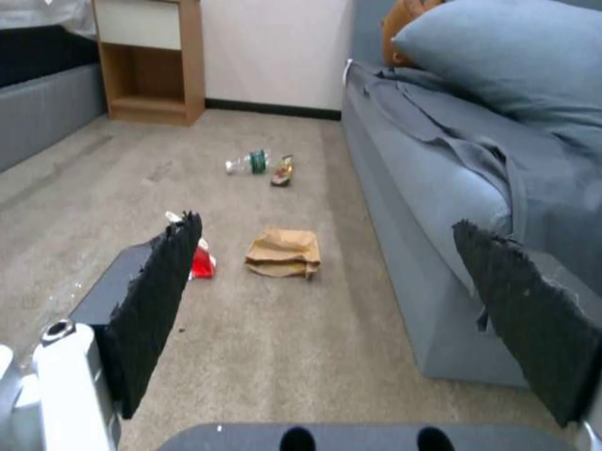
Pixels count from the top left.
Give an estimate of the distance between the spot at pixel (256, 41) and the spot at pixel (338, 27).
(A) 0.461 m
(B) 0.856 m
A
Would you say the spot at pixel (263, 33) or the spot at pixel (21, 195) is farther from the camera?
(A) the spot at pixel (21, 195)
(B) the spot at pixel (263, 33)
B
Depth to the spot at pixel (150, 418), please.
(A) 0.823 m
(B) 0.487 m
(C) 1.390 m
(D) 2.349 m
B
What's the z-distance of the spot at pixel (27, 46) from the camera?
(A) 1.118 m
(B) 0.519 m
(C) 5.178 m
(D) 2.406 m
A
